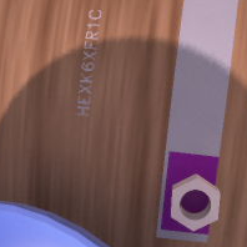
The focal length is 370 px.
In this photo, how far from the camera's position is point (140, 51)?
0.20m

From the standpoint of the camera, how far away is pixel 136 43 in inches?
7.97

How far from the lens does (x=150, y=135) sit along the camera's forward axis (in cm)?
20.3

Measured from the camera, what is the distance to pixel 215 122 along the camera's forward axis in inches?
7.76

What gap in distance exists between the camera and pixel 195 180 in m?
0.19
